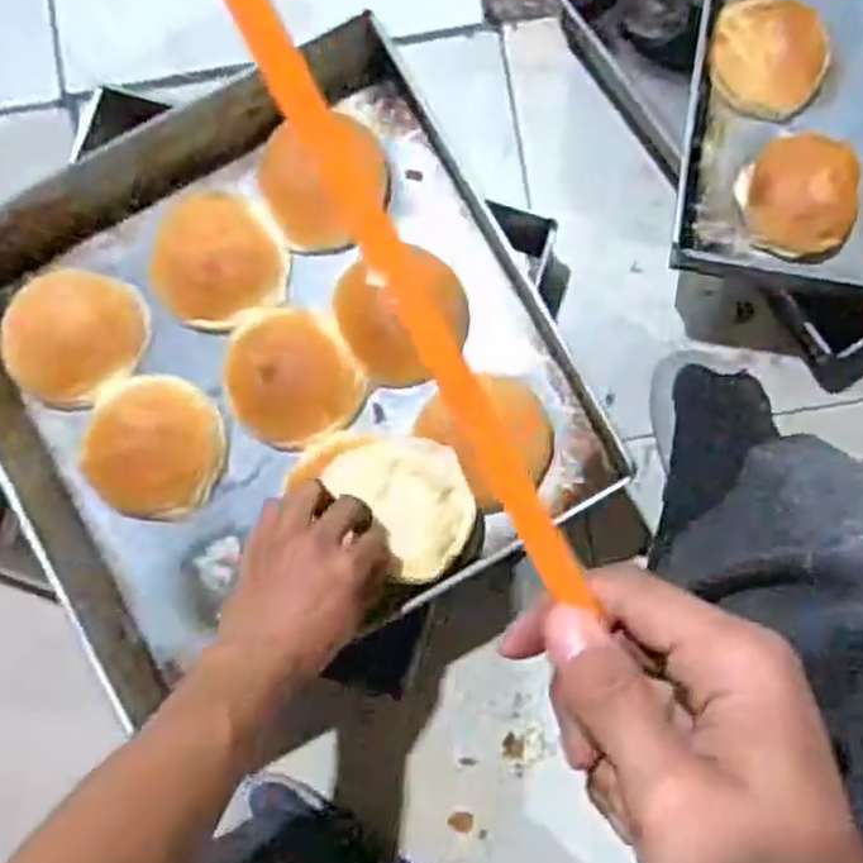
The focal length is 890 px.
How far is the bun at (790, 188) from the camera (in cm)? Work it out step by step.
Opposite edges: (798, 131), (798, 260)
Real size: about 10.4 cm
Apparent size = 260 - 131 = 129 px
Distance from the camera = focal length * real size / apparent size = 890 * 10.4 / 129 = 71.8 cm
